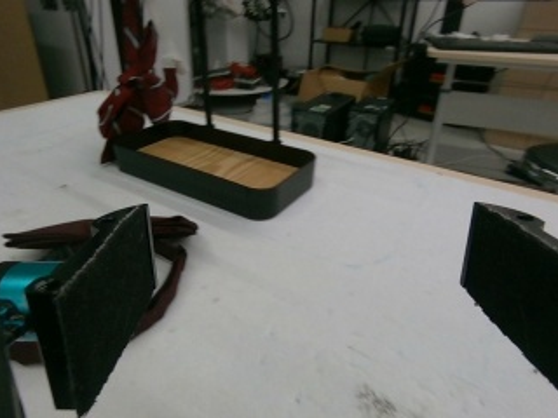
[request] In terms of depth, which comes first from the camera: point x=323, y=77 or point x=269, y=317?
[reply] Point x=269, y=317, it seems.
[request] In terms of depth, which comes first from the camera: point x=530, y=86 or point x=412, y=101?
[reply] Point x=530, y=86, it seems.
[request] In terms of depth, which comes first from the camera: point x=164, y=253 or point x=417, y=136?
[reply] Point x=164, y=253, it seems.
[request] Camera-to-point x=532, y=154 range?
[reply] It's about 1.11 metres away.
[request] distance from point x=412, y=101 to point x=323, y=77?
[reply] I get 0.67 metres.
